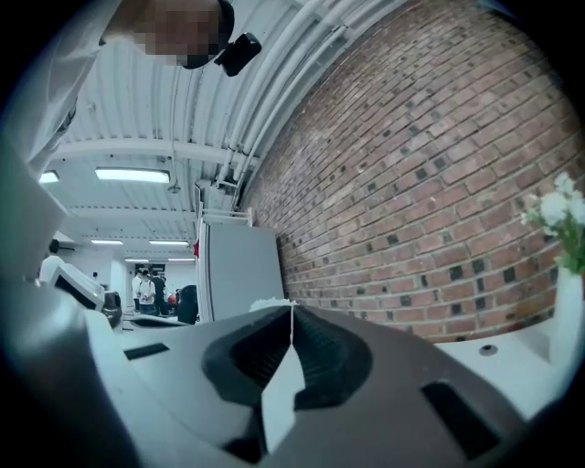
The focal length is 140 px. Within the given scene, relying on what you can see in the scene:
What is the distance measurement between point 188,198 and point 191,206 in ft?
0.939

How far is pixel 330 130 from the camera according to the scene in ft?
2.309

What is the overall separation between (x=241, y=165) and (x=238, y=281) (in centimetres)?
138.3

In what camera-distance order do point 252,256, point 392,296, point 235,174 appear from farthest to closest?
point 235,174 → point 252,256 → point 392,296

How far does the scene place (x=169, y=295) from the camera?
4.040 m

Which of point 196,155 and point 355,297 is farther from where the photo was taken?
point 196,155

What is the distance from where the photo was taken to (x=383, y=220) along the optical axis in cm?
48.1

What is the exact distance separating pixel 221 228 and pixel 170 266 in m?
4.986

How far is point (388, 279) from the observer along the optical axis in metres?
0.452

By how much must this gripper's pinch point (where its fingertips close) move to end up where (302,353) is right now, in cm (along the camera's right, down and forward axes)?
(1.3, 2.9, -2.8)

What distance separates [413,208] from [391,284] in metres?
0.288

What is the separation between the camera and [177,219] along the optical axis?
9.171 feet

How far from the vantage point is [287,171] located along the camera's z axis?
1087 millimetres

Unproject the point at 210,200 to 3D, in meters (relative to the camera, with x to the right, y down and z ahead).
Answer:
(-1.421, -0.596, 2.139)

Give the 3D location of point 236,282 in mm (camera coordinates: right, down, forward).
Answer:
(-348, 294, 787)

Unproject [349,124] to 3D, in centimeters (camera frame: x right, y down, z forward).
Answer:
(30.2, -59.1, 59.0)

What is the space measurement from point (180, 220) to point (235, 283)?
3.269m

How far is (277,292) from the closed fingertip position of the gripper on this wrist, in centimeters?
89.8

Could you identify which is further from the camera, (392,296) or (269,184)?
(269,184)

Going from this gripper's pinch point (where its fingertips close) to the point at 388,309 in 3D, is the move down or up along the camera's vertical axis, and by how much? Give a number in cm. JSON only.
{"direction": "down", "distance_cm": 23.5}

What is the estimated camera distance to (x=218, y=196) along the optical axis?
6.803 ft

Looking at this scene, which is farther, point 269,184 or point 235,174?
point 235,174

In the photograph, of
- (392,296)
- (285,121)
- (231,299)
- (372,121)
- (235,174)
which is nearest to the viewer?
(392,296)

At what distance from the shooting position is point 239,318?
74mm

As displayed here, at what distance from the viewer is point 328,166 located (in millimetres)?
723

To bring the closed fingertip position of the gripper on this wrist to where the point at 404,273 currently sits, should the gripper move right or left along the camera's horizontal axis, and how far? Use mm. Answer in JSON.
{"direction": "right", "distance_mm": 404}

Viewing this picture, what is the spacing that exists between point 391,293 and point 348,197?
0.454 m
